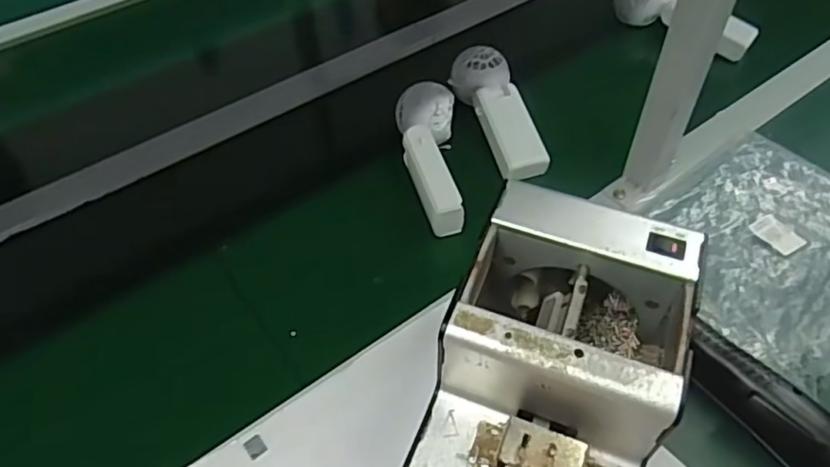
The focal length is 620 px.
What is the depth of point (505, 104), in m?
0.612
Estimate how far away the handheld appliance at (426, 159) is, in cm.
58.8
